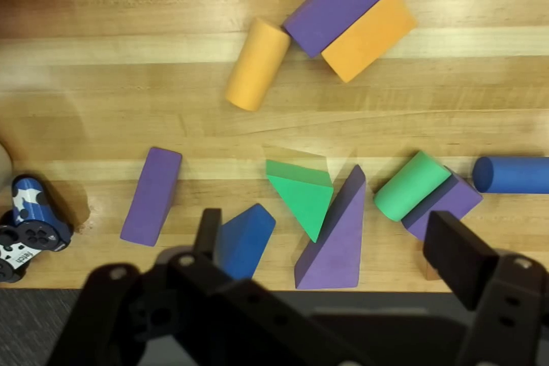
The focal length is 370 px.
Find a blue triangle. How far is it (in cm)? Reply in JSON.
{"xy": [250, 236], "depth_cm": 41.6}
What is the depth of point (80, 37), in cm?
36.0
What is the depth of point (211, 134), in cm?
40.5
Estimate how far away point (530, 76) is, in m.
0.365
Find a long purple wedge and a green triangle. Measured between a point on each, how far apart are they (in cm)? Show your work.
Long purple wedge: pixel (338, 249), depth ~ 42.3 cm
Green triangle: pixel (304, 196), depth ~ 39.5 cm
Offset across the image ~ 7.4 cm
Depth offset = 42.3 - 39.5 = 2.8 cm
Distance = sqrt(offset across the image**2 + depth offset**2) = sqrt(7.4**2 + 2.8**2) = 7.9 cm
